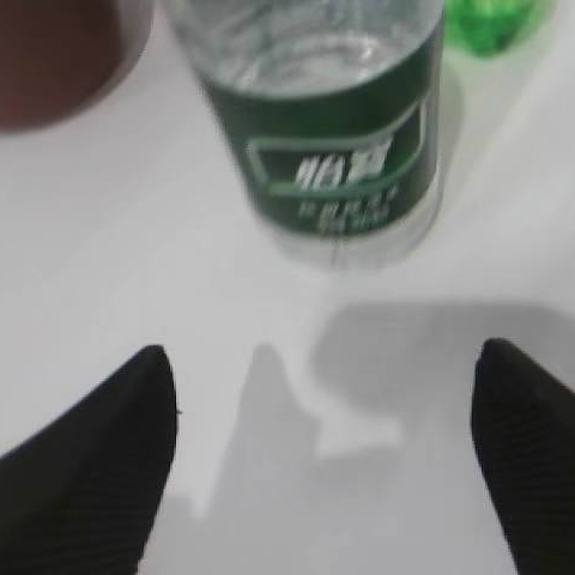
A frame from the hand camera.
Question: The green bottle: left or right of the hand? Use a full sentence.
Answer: The green bottle lies to the gripper's right.

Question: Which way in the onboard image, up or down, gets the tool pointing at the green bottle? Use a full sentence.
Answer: In this camera frame, the fingers aim at the green bottle once they move up.

